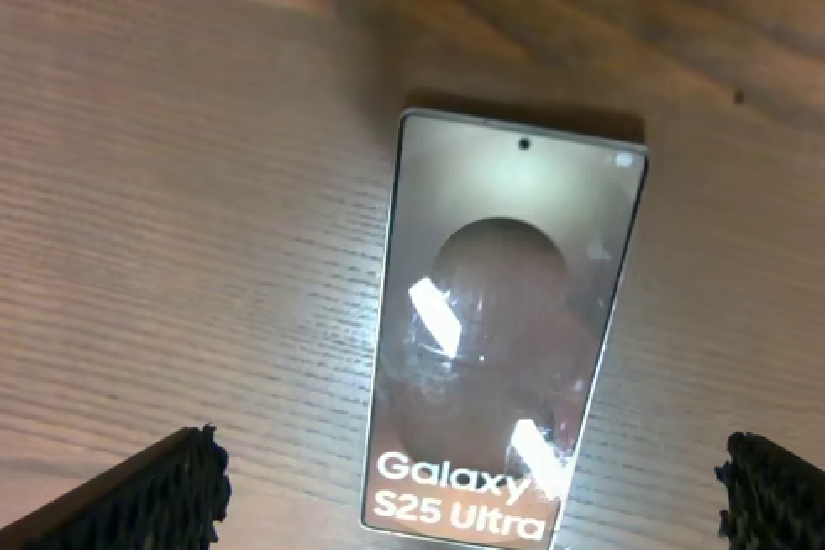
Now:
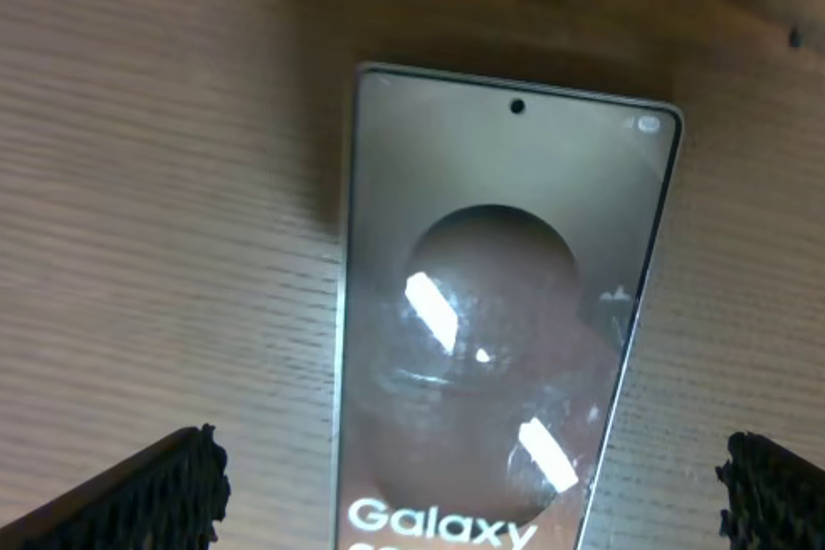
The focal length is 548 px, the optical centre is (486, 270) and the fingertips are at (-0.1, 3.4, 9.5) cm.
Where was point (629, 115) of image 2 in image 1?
[609, 152]
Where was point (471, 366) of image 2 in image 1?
[481, 345]
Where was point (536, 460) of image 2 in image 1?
[531, 424]
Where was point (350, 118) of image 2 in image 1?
[395, 149]
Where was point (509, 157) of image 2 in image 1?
[517, 182]
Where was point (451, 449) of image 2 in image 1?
[462, 413]
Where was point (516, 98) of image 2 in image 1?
[524, 138]
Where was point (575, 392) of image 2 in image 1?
[564, 369]
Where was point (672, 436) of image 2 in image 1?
[642, 409]
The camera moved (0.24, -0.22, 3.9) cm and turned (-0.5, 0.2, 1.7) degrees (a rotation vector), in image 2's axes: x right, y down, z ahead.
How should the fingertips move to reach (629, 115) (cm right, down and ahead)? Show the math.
Match in image 1: (609, 152)
Lens distortion: small
With the camera's turn undone = (609, 152) rotated by (0.5, -0.2, -1.7) degrees = (604, 144)
Shift in y = 144 - 115 = 29 px
Pixels from centre = 144 - 270 = -126 px
Depth = (focal length * move down - pixels from centre * move ahead) / shift = (548 * (-0.22) - (-126) * 3.9) / 29 = (-120.56 - (-491.4)) / 29 = 370.84 / 29 = 12.8 cm
Right of the camera = (x - centre x) * depth / focal length = (629 - 486) * 12.8 / 548 = 3.3 cm
Down from the camera = (y - centre y) * depth / focal length = (115 - 270) * 12.8 / 548 = -3.6 cm
Offset = (right, down, depth) - fingertips = (3.3, -3.6, 12.8) - (-0.1, 3.4, 9.5) = (3.4, -7.0, 3.3) cm
Between the fingers? no
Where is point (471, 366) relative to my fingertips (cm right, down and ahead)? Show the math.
Match in image 1: (481, 345)
Lens distortion: small
With the camera's turn undone = (481, 345) rotated by (0.5, -0.2, -1.7) degrees = (481, 340)
Shift in y = 340 - 366 = -26 px
Pixels from centre = 340 - 270 = 70 px
Depth = (focal length * move down - pixels from centre * move ahead) / shift = (548 * (-0.22) - 70 * 3.9) / (-26) = (-120.56 - 273) / (-26) = -393.56 / (-26) = 15.1 cm
Right of the camera = (x - centre x) * depth / focal length = (471 - 486) * 15.1 / 548 = -0.4 cm
Down from the camera = (y - centre y) * depth / focal length = (366 - 270) * 15.1 / 548 = 2.6 cm
Offset = (right, down, depth) - fingertips = (-0.4, 2.6, 15.1) - (-0.1, 3.4, 9.5) = (-0.3, -0.8, 5.6) cm
Between the fingers? no
